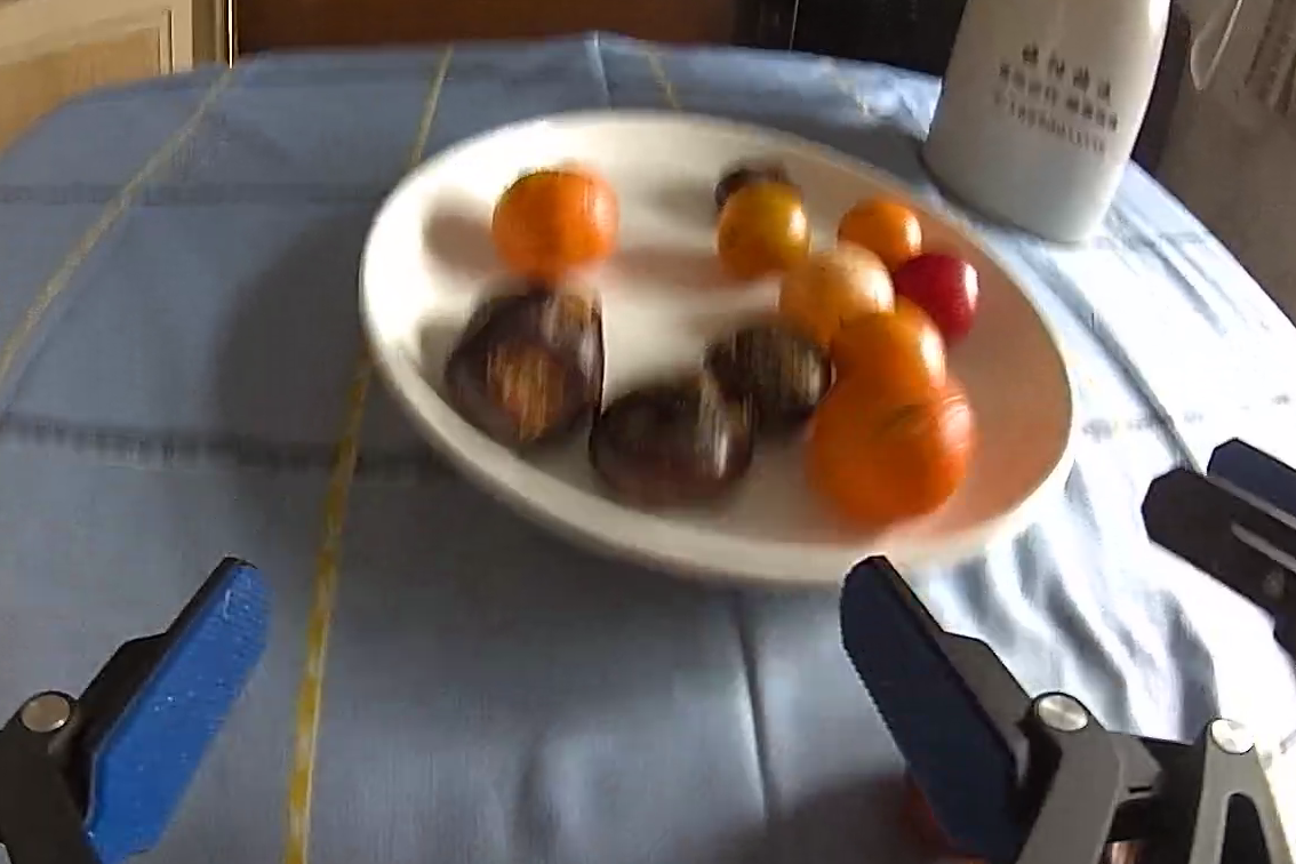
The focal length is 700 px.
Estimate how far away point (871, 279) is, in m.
0.227
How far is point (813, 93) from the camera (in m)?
0.483
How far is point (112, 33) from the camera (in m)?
0.831
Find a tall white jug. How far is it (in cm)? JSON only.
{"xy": [1055, 54], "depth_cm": 29.2}
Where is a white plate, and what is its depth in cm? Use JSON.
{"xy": [426, 271], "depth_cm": 24.5}
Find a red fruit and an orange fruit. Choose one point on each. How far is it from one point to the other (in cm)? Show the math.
Red fruit: pixel (935, 281), depth: about 23.3 cm
Orange fruit: pixel (553, 218), depth: about 24.1 cm
Gap across the image: about 14.3 cm
Depth gap = 24.1 - 23.3 = 0.8 cm
Straight-line distance = sqrt(gap across the image^2 + depth gap^2) = sqrt(14.3^2 + 0.8^2) = 14.3 cm
